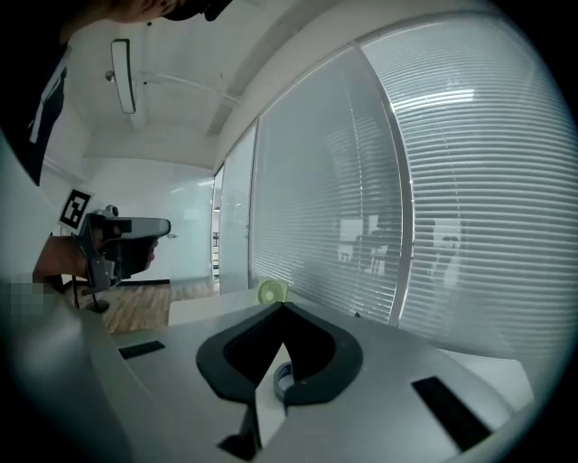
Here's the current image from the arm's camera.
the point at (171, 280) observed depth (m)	1.98
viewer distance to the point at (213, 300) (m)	0.56
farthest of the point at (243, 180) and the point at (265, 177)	point at (243, 180)
